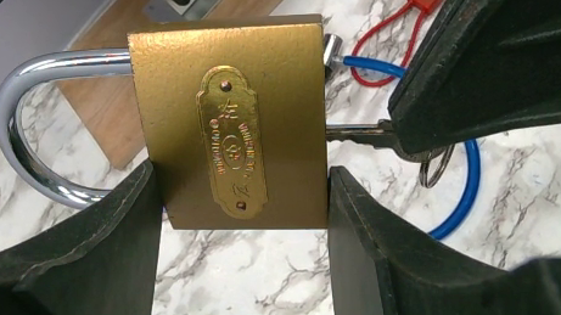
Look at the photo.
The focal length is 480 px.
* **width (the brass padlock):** 2 inches
